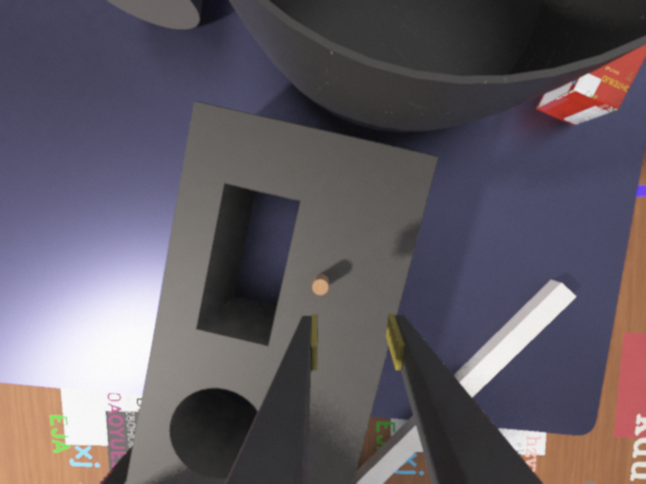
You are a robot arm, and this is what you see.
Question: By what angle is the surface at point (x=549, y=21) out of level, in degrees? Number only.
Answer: 74

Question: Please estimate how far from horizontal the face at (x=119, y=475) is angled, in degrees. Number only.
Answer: 90

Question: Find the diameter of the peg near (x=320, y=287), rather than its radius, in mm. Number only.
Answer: 7

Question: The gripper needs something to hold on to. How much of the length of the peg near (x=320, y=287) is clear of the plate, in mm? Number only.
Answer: 11

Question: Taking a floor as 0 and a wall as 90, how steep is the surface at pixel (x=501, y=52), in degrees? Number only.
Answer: 0

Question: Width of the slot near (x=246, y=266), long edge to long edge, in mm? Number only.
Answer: 35

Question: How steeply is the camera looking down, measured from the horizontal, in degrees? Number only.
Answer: 84

